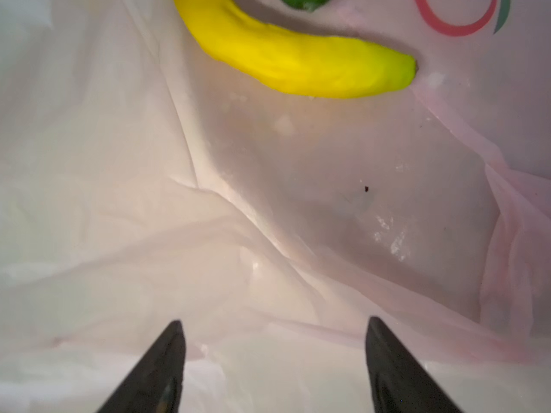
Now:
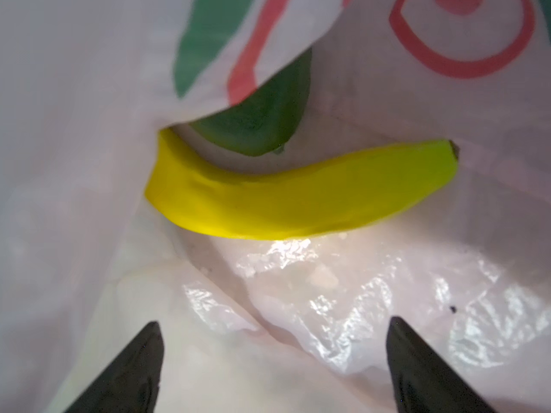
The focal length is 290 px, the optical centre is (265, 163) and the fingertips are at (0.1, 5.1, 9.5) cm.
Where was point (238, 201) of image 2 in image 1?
[262, 36]
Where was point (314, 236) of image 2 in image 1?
[290, 91]
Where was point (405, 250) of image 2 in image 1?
[351, 132]
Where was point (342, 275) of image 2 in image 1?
[299, 129]
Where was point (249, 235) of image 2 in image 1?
[253, 71]
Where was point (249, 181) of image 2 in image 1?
[274, 23]
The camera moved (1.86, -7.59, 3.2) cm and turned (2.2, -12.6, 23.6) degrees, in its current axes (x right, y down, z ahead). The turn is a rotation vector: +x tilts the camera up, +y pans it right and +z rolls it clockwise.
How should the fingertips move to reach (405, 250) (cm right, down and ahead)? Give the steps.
In image 1: (351, 132)
Lens distortion: small
Without the rotation = (351, 132) rotated by (-2.2, 12.6, -23.6) degrees = (404, 93)
Parallax in y = 93 - 250 = -157 px
Pixels from centre = 93 - 163 = -70 px
Depth = (focal length * move down - pixels from centre * move ahead) / parallax = (290 * (-7.59) - (-70) * 3.2) / (-157) = (-2201.1 - (-224)) / (-157) = -1977.1 / (-157) = 12.6 cm
Right of the camera: about 6.1 cm
Down from the camera: about 3.5 cm
From the fingertips = (right, down, depth) - fingertips = (6.1, 3.5, 12.6) - (0.1, 5.1, 9.5) = (6.0, -1.6, 3.1) cm
Between the fingers? no
